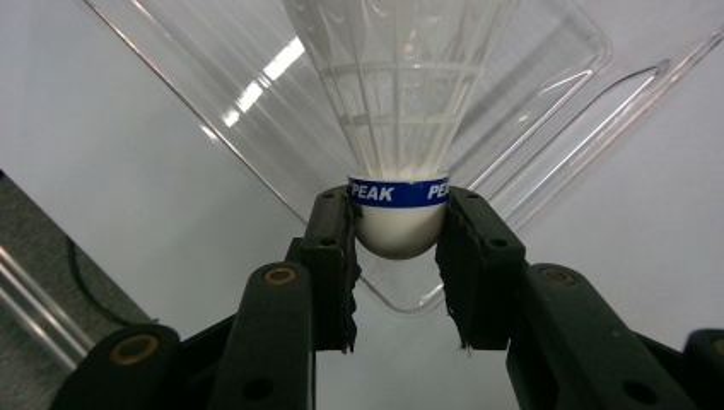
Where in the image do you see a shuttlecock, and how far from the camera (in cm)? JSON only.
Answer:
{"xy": [400, 128], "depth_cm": 8.5}

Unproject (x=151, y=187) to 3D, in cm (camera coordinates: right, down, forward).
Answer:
(-10.5, -0.9, 18.5)

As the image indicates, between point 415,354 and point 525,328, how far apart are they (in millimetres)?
134

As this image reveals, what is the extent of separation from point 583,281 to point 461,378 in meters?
0.15

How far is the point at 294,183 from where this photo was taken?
0.606 feet

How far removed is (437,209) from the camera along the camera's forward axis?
0.313ft

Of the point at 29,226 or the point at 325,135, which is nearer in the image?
the point at 325,135

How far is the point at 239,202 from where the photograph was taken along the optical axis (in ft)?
0.61

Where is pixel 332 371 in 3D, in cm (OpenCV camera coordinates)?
(-1.5, 8.7, 19.3)

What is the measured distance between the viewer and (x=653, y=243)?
188mm

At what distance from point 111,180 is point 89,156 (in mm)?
16

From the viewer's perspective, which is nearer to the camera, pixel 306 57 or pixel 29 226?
pixel 306 57

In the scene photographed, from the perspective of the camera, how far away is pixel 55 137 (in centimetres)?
18.4

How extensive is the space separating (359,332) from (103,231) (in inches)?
5.55

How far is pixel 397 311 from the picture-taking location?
190 mm

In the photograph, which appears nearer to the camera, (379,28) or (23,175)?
(379,28)

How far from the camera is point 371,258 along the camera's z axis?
0.19 metres

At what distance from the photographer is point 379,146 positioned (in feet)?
0.29

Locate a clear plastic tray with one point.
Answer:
[547, 76]
